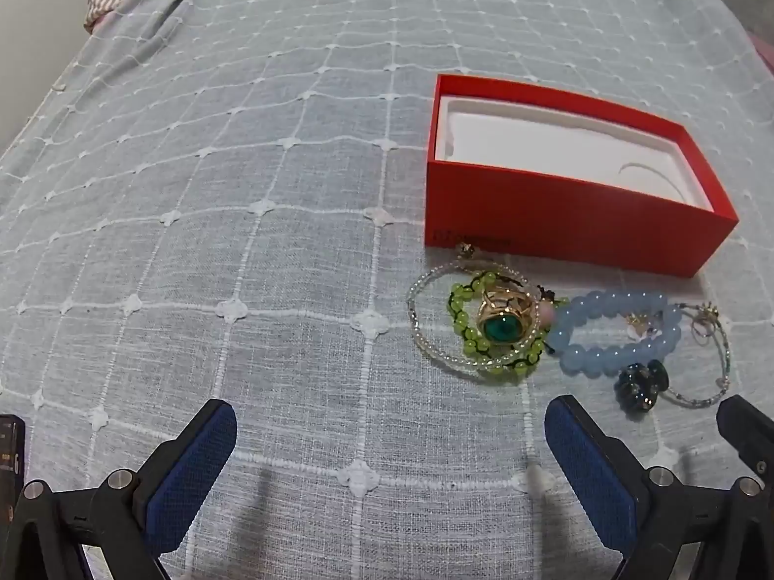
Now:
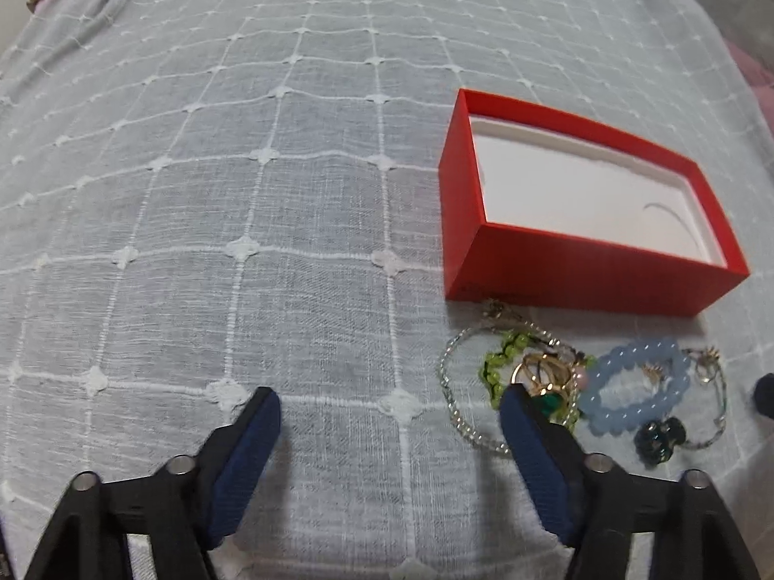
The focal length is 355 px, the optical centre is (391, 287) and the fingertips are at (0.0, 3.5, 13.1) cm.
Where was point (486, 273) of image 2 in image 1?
[456, 218]
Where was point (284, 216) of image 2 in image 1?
[298, 185]
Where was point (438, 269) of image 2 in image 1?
[421, 223]
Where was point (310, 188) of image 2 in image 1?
[322, 165]
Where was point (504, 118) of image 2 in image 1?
[481, 95]
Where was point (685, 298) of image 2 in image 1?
[673, 251]
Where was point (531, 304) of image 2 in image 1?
[508, 252]
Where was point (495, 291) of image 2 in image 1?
[466, 235]
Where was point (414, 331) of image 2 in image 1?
[393, 269]
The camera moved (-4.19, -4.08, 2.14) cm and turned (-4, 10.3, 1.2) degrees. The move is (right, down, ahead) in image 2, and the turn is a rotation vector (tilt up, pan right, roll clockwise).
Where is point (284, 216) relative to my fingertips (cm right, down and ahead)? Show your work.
Match in image 1: (298, 185)
Lens distortion: small
Without the rotation = (298, 185) rotated by (4, -10.3, -1.2) degrees = (220, 152)
Shift in x = 220 − 284 = -64 px
Pixels from centre = 220 − 391 = -171 px
Depth = (focal length × move right − pixels from centre × move ahead) / shift = (355 × (-4.19) − (-171) × 2.14) / (-64) = (-1487.45 − (-365.94)) / (-64) = -1121.51 / (-64) = 17.5 cm
Right of the camera ≈ -5.5 cm
Down from the camera ≈ -3.6 cm
Offset = (right, down, depth) − fingertips = (-5.5, -3.6, 17.5) − (0.0, 3.5, 13.1) = (-5.5, -7.1, 4.4) cm
Between the fingers? no
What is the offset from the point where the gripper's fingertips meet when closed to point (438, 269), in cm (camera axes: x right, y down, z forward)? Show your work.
Match in image 1: (421, 223)
Lens distortion: small
Without the rotation = (421, 223) rotated by (4, -10.3, -1.2) degrees = (355, 197)
Shift in x = 355 − 438 = -83 px
Pixels from centre = 355 − 391 = -36 px
Depth = (focal length × move right − pixels from centre × move ahead) / shift = (355 × (-4.19) − (-36) × 2.14) / (-83) = (-1487.45 − (-77.04)) / (-83) = -1410.41 / (-83) = 17.0 cm
Right of the camera = (x − centre x) × depth / focal length = (438 − 391) × 17.0 / 355 = 2.3 cm
Down from the camera = (y − centre y) × depth / focal length = (269 − 287) × 17.0 / 355 = -0.9 cm
Offset = (right, down, depth) − fingertips = (2.3, -0.9, 17.0) − (0.0, 3.5, 13.1) = (2.3, -4.4, 3.9) cm
Between the fingers? no
